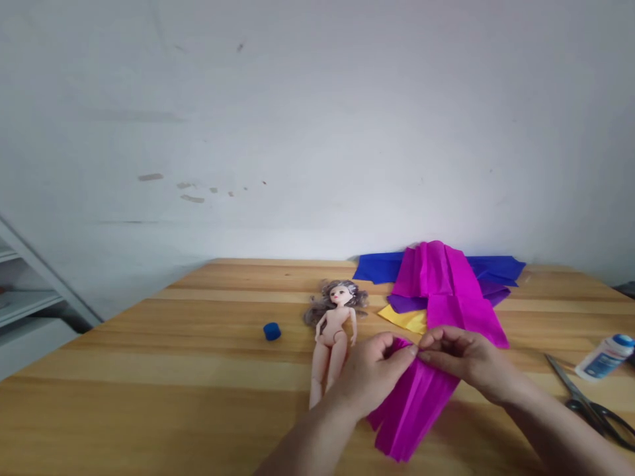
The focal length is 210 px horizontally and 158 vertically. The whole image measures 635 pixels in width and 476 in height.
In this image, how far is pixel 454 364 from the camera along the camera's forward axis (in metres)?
0.20

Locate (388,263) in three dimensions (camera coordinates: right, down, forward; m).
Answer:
(0.223, 0.108, 0.626)

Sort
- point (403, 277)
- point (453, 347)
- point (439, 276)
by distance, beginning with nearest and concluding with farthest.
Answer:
point (453, 347), point (439, 276), point (403, 277)

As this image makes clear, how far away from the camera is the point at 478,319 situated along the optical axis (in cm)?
36.0

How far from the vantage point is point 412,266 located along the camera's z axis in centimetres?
55.4

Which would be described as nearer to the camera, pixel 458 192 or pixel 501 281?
pixel 501 281

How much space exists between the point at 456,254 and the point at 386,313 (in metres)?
0.33

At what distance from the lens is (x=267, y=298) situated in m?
0.56

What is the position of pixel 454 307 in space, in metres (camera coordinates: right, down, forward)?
(0.291, 0.199, 0.397)

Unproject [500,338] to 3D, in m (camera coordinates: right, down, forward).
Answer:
(0.334, 0.246, 0.321)

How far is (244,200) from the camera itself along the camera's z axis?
69.1cm

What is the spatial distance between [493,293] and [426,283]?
171 mm

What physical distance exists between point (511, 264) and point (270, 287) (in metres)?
0.68

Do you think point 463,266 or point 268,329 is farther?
point 463,266

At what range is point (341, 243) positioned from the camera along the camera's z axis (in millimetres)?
684

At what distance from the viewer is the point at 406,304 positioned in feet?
1.48

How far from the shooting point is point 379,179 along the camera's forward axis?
1.874 feet

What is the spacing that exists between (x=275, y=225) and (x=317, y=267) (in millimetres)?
223

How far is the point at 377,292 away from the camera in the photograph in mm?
523

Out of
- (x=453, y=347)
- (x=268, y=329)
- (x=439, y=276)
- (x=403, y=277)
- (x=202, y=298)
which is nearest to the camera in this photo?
(x=453, y=347)

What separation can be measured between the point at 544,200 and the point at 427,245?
1.341ft

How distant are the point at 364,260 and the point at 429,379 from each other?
0.46 metres
